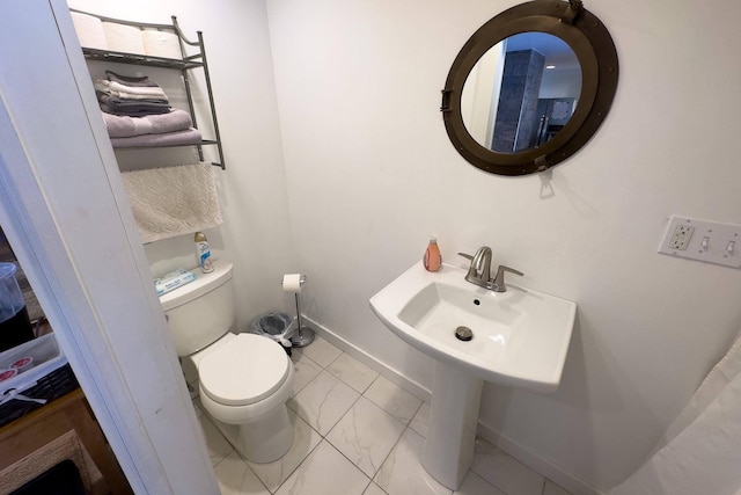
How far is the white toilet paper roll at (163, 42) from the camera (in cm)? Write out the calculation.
Endpoints: (142, 41), (180, 46)
True size: about 15.1 cm
Apparent size = sqrt((180 - 142)^2 + (46 - 41)^2) = 38 px
Focal length: about 290 px
Distance from the camera = focal length * true size / apparent size = 290 * 15.1 / 38 = 115.2 cm
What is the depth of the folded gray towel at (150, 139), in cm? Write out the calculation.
Endpoints: (112, 145), (201, 135)
True size: about 34.8 cm
Apparent size = sqrt((201 - 112)^2 + (145 - 135)^2) = 90 px
Distance from the camera = focal length * true size / apparent size = 290 * 34.8 / 90 = 112.1 cm
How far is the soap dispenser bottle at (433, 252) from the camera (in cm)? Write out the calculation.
Endpoints: (432, 236), (432, 272)
True size: about 14.9 cm
Apparent size = 272 - 236 = 36 px
Distance from the camera = focal length * true size / apparent size = 290 * 14.9 / 36 = 120.0 cm
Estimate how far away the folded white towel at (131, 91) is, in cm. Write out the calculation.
Endpoints: (94, 86), (167, 96)
True size: about 26.1 cm
Apparent size = sqrt((167 - 94)^2 + (96 - 86)^2) = 74 px
Distance from the camera = focal length * true size / apparent size = 290 * 26.1 / 74 = 102.3 cm
